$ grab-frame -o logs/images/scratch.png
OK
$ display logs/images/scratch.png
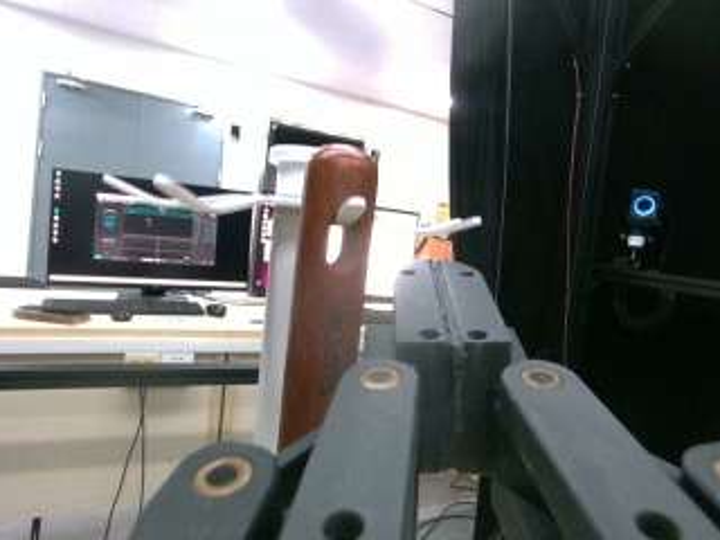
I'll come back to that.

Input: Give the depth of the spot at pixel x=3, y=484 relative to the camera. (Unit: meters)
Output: 1.21
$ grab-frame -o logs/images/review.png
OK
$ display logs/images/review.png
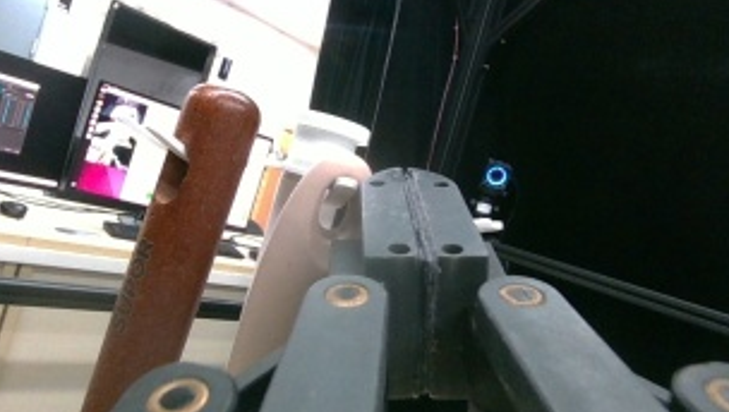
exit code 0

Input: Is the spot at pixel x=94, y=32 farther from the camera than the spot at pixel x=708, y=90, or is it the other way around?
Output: spot at pixel x=94, y=32
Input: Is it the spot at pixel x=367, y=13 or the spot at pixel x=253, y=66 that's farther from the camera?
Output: spot at pixel x=253, y=66
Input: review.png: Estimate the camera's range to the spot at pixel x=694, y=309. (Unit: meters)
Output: 1.04
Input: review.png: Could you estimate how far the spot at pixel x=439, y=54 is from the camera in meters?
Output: 1.37
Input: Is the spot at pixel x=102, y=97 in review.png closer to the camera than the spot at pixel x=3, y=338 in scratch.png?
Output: no
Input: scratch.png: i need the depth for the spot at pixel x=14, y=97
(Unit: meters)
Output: 3.42
